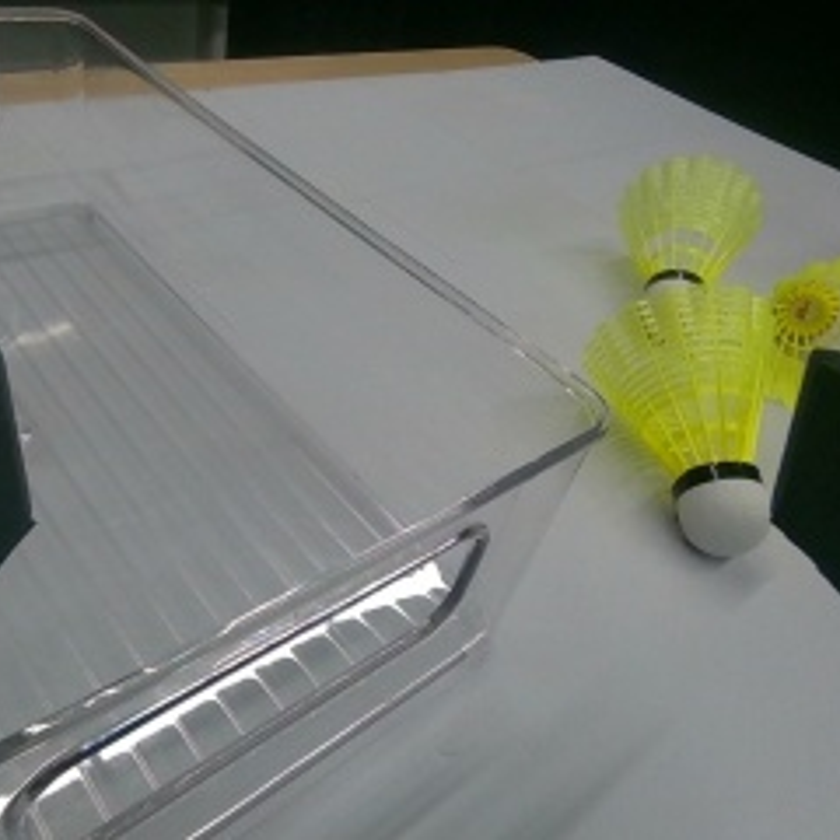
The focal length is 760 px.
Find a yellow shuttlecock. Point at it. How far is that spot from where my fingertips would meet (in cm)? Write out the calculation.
Where the fingertips would meet: at (398, 387), depth ≈ 10.8 cm
Yellow shuttlecock: at (677, 358), depth ≈ 24.9 cm
Ahead = object depth - fingertip depth = 24.9 - 10.8 = 14.1 cm
Right of the fingertips ≈ 9.8 cm
Down from the fingertips ≈ -1.6 cm
Straight-line distance = √(ahead² + right² + down²) = √(14.1² + 9.8² + (-1.6)²) = 17.2 cm
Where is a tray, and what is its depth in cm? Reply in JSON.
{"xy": [306, 439], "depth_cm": 24.5}
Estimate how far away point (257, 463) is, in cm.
23.2
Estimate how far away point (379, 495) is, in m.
0.231
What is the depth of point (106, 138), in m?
0.286
